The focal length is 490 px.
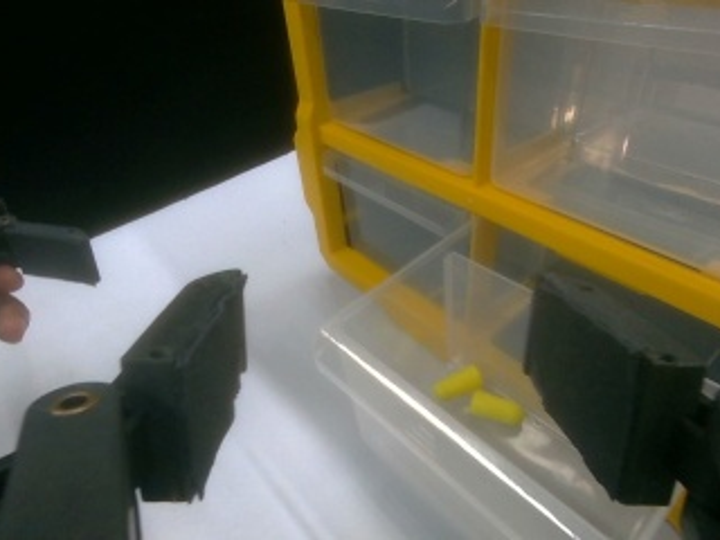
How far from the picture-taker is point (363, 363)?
0.170 meters

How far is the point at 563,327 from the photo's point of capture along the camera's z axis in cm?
9.2

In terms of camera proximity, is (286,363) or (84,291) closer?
(286,363)

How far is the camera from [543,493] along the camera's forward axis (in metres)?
0.130

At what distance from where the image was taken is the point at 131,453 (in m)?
0.065

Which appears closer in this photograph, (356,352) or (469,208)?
(356,352)

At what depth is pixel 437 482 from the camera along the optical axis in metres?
0.215

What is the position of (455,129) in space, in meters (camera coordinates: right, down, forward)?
(0.044, -0.065, 0.226)

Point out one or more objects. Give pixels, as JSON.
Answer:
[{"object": "drawer", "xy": [394, 372]}]

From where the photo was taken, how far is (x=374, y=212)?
31.2cm

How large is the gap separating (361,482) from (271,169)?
360 mm

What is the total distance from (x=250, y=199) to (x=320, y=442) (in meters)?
0.280

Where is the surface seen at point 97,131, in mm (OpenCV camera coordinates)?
(-237, -125, 431)

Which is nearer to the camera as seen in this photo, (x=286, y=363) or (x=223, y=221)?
(x=286, y=363)

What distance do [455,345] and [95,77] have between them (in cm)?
37.8

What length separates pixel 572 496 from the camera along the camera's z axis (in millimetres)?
229

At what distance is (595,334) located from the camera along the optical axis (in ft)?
0.274

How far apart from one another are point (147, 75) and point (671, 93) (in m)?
0.421
